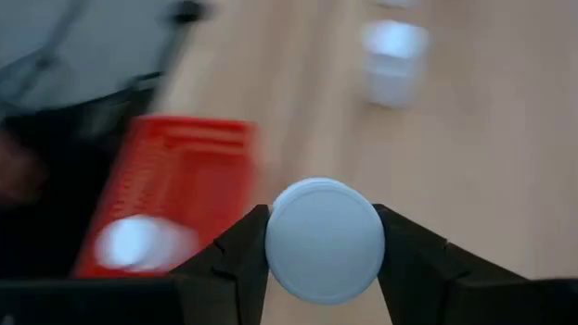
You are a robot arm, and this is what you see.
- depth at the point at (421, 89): 29.5 cm
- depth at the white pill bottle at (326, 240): 8.4 cm
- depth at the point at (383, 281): 8.8 cm
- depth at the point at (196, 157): 29.8 cm
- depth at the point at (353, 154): 28.5 cm
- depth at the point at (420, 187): 26.0 cm
